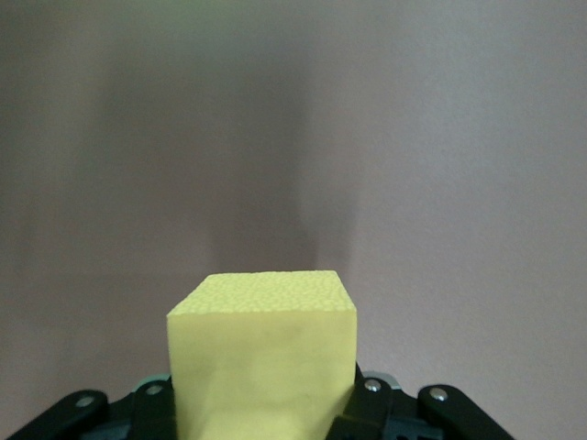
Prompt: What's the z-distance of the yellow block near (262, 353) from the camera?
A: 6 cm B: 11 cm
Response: B

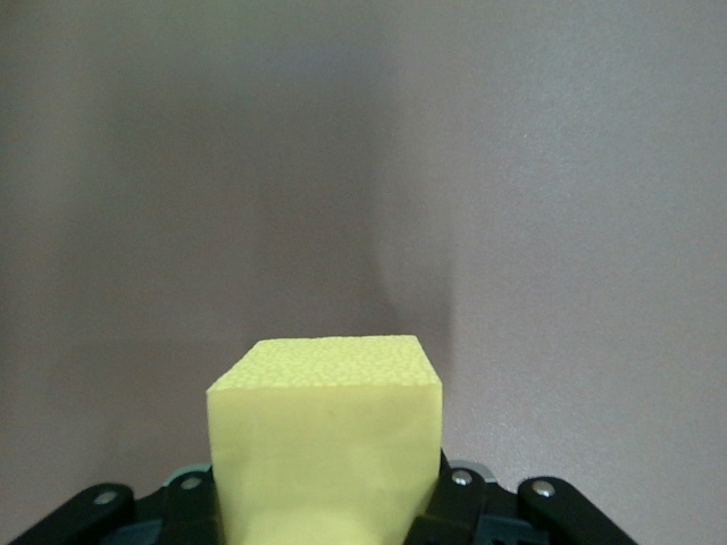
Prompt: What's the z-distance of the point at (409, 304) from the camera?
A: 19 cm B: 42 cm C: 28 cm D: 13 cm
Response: A

